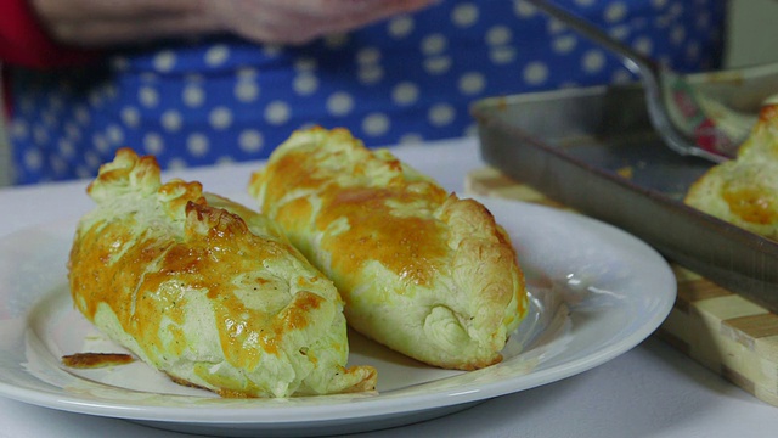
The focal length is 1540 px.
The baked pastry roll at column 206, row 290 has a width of 6.7 centimeters.
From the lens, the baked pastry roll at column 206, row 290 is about 55.1 centimeters away.
